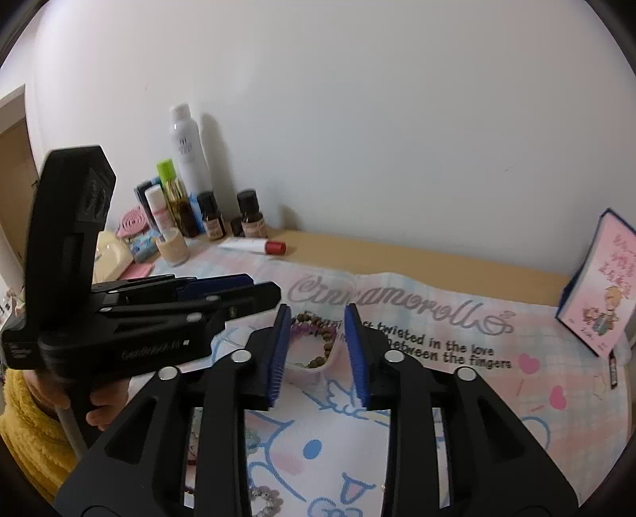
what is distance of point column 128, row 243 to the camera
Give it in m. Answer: 0.386
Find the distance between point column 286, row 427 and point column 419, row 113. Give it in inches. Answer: 14.2
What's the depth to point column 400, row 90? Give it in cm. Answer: 23.7
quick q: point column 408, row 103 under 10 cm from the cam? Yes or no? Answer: no
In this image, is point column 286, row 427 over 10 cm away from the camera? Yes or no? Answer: yes
